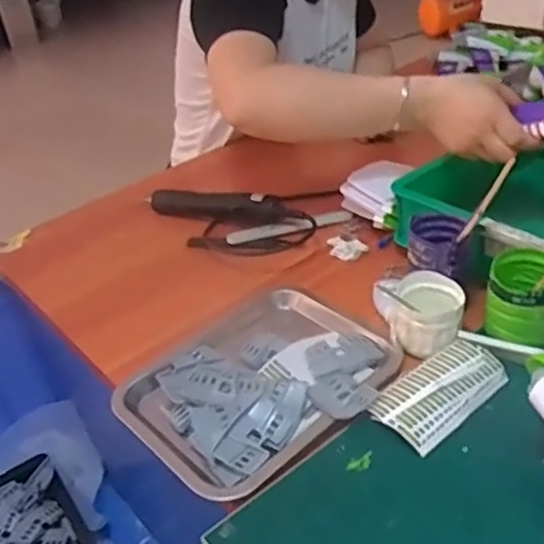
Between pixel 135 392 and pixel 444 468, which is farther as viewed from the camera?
pixel 135 392

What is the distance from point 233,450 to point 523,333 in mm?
288

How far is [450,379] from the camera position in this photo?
576 mm

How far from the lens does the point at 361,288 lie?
0.748 m

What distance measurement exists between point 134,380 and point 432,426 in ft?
0.942

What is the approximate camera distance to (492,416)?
565 mm

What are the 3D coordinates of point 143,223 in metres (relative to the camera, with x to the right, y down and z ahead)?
(-0.181, -0.069, 0.900)

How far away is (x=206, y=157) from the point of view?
1.101m

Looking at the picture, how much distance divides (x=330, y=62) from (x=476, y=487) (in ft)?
2.586

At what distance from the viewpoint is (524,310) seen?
0.587 m

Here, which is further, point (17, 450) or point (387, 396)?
point (17, 450)

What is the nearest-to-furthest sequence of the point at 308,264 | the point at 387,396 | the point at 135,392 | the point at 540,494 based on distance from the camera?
the point at 540,494 → the point at 387,396 → the point at 135,392 → the point at 308,264

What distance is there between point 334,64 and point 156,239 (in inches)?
18.77

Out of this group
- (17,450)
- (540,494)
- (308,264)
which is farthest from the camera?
(17,450)

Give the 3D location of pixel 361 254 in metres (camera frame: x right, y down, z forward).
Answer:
(0.110, -0.022, 0.796)

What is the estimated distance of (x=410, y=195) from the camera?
30.07 inches

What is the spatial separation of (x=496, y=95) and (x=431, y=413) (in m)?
0.379

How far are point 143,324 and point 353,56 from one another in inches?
26.21

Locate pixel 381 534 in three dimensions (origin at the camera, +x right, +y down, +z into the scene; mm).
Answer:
(83, 201, 498)

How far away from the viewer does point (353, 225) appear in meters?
0.857

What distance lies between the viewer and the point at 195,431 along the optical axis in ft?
1.919

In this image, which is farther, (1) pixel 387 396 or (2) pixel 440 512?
(1) pixel 387 396

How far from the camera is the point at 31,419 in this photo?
101.5 cm
